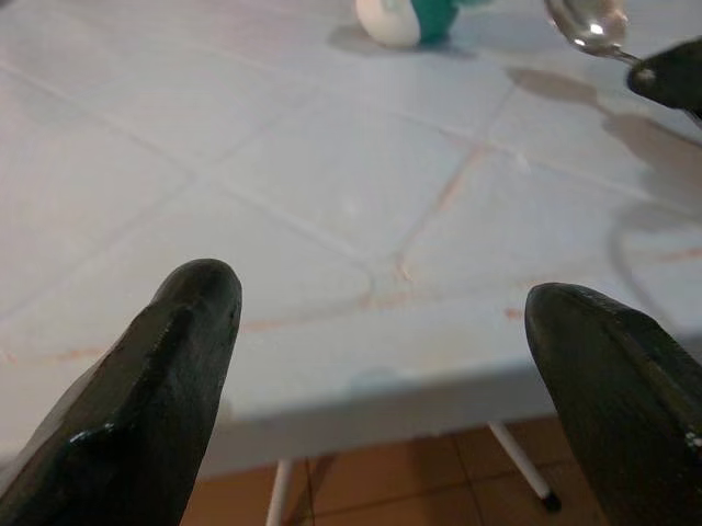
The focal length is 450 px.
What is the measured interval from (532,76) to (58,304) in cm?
26.8

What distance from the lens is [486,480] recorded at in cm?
82.4

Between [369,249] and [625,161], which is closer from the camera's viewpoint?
[369,249]

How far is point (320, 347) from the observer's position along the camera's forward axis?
0.14m

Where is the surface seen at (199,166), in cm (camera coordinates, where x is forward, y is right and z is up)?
(20.6, -7.4, 4.4)

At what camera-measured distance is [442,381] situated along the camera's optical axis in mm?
129

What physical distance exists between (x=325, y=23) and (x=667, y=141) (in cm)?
25.6

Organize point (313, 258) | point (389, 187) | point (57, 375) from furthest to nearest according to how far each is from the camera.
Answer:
point (389, 187)
point (313, 258)
point (57, 375)

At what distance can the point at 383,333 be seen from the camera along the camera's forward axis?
13.8 cm

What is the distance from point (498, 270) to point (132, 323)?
0.391ft

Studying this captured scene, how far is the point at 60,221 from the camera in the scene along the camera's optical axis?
0.591 ft

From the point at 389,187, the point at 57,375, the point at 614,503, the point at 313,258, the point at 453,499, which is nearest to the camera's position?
the point at 614,503

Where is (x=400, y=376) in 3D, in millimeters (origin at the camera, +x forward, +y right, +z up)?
(128, 12, -33)

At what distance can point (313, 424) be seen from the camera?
13.1 centimetres

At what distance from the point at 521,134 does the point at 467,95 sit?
4.7cm

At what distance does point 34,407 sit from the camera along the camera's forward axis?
0.12 meters

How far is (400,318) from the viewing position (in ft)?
0.47

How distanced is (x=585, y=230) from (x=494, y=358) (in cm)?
7.3

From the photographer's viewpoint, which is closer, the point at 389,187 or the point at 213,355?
the point at 213,355

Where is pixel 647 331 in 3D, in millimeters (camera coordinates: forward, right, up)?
(72, 47, -11)

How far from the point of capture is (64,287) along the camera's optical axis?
0.503 feet

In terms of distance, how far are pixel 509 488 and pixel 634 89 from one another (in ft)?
2.59

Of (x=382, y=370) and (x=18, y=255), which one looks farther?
(x=18, y=255)
